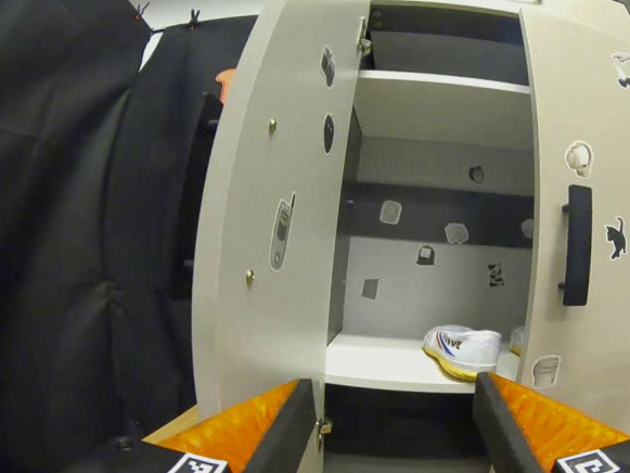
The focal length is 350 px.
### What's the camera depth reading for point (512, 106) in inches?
17.4 in

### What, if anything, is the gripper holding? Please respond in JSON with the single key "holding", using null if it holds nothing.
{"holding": null}

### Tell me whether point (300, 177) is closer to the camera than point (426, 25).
yes

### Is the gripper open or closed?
The gripper is open.

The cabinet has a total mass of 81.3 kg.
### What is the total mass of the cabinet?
81.3 kg

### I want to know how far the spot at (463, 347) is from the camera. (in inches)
14.9 in

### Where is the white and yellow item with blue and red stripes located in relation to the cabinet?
The white and yellow item is on a shelf inside the cabinet.

